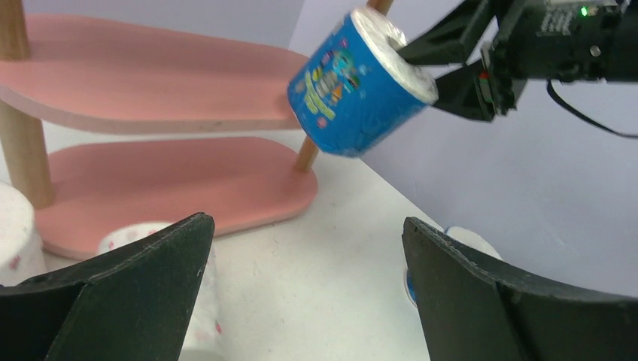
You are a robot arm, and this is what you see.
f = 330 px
From the camera's view, to which side is the gripper displaced from the white roll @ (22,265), right or left?

right

Looking at this photo directly, which side of the picture is the white roll on, right or left?

left

